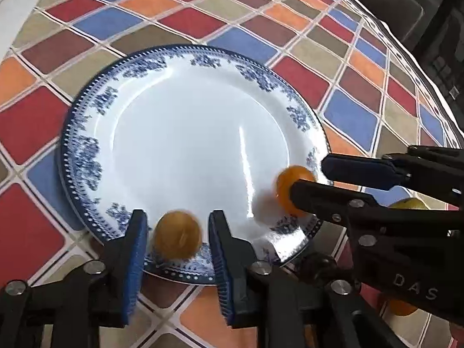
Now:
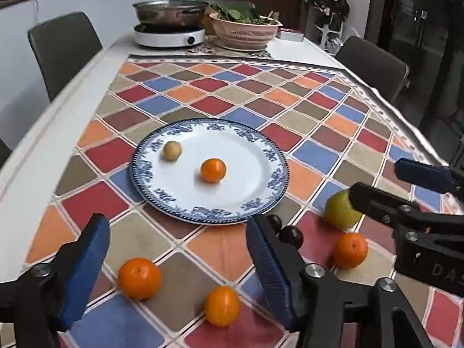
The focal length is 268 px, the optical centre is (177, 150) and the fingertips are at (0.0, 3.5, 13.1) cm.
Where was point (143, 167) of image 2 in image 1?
[81, 155]
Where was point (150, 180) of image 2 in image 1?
[97, 185]
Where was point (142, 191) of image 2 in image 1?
[81, 211]
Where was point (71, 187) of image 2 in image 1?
out of view
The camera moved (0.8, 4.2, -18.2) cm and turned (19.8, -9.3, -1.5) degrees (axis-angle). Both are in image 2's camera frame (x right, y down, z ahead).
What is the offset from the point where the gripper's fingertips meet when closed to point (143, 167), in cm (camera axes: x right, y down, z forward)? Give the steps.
Match in image 1: (81, 155)
Lens distortion: small
With the camera's turn undone = (81, 155) rotated by (-19.8, 9.3, 1.5) degrees = (122, 248)
Parallax in y = 248 - 167 = 81 px
Pixels from centre = 248 - 150 = 98 px
Depth = (focal length * move down - pixels from centre * move ahead) / parallax = (268 * 4.2 - 98 * (-18.2)) / 81 = (1125.6 - (-1783.6)) / 81 = 2909.2 / 81 = 35.9 cm
Right of the camera = (x - centre x) * depth / focal length = (143 - 177) * 35.9 / 268 = -4.6 cm
Down from the camera = (y - centre y) * depth / focal length = (167 - 150) * 35.9 / 268 = 2.3 cm
Offset = (right, down, depth) - fingertips = (-4.6, 2.3, 35.9) - (0.0, 3.5, 13.1) = (-4.6, -1.2, 22.8) cm
Is that point where the fingertips would close? no
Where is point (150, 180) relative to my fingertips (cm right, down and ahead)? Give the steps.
Match in image 1: (97, 185)
Lens distortion: small
With the camera's turn undone = (97, 185) rotated by (-19.8, 9.3, 1.5) degrees = (135, 283)
Parallax in y = 283 - 180 = 103 px
Pixels from centre = 283 - 150 = 133 px
Depth = (focal length * move down - pixels from centre * move ahead) / parallax = (268 * 4.2 - 133 * (-18.2)) / 103 = (1125.6 - (-2420.6)) / 103 = 3546.2 / 103 = 34.4 cm
Right of the camera = (x - centre x) * depth / focal length = (150 - 177) * 34.4 / 268 = -3.5 cm
Down from the camera = (y - centre y) * depth / focal length = (180 - 150) * 34.4 / 268 = 3.9 cm
Offset = (right, down, depth) - fingertips = (-3.5, 3.9, 34.4) - (0.0, 3.5, 13.1) = (-3.5, 0.4, 21.3) cm
Is that point where the fingertips would close? no
